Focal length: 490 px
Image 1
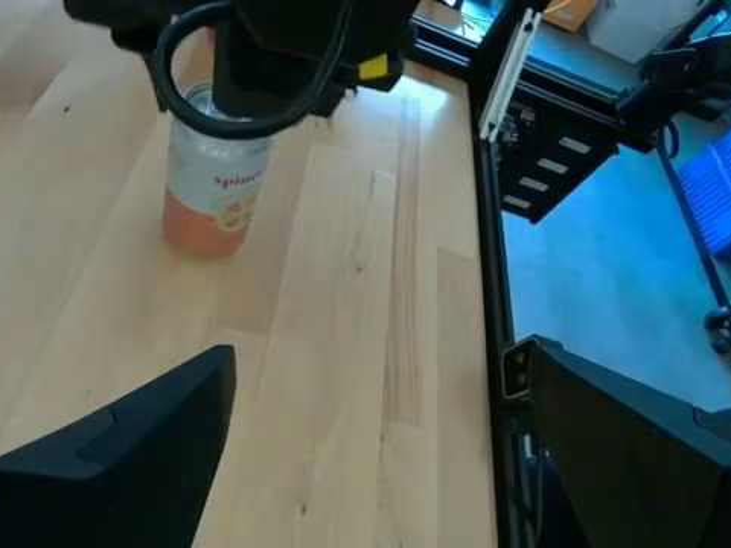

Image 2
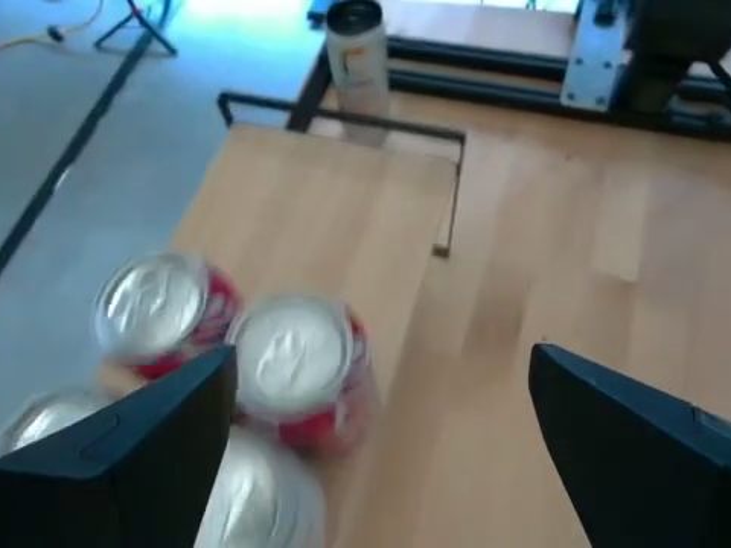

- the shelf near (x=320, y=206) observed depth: 37.7 centimetres.
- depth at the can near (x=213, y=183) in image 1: 31.3 centimetres.
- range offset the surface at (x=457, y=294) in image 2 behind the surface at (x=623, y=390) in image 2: 41.1 centimetres.
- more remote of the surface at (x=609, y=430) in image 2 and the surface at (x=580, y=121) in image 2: The surface at (x=580, y=121) in image 2.
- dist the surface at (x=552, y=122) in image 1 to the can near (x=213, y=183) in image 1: 54.8 centimetres.
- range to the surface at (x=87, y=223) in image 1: 35.6 centimetres.
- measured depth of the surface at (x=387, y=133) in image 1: 54.6 centimetres.
